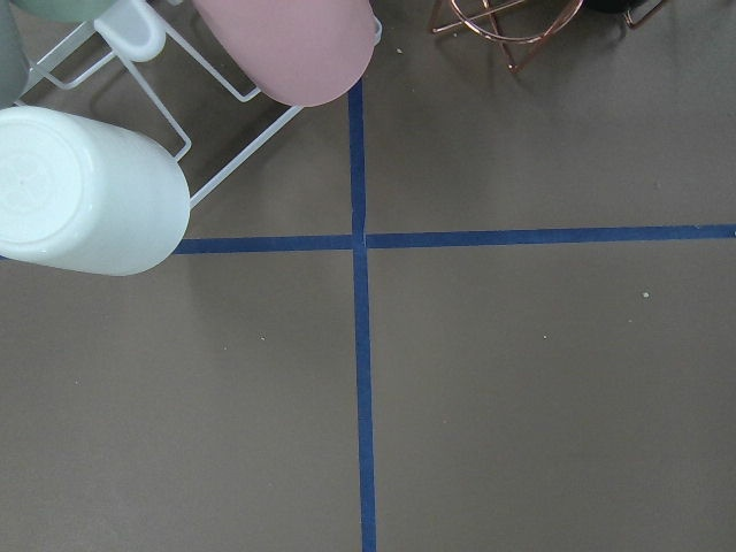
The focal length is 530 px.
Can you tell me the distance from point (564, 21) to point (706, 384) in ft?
0.877

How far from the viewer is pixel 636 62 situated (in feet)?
1.216

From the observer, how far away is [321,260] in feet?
1.205

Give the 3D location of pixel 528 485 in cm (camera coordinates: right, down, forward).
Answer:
(11.3, 14.6, 37.7)

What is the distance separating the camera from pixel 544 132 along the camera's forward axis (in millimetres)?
370

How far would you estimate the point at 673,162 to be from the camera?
37.4cm

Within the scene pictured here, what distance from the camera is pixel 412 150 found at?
0.367 metres

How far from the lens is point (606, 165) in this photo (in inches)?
14.65

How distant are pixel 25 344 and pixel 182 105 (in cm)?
19.3

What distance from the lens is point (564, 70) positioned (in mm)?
369

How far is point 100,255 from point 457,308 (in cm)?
22.9

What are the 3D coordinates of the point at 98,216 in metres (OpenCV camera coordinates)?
(-0.105, -0.024, 0.208)

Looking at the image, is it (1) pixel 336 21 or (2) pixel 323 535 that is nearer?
(1) pixel 336 21

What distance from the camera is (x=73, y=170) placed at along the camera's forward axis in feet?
0.658

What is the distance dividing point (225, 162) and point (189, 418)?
176 millimetres

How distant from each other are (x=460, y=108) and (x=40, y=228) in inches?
10.57

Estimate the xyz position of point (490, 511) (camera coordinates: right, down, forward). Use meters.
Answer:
(0.086, 0.163, 0.377)

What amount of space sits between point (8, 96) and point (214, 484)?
269 millimetres

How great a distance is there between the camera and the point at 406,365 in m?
0.372

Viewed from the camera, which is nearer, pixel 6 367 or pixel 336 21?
pixel 336 21

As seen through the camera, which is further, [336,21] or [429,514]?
[429,514]
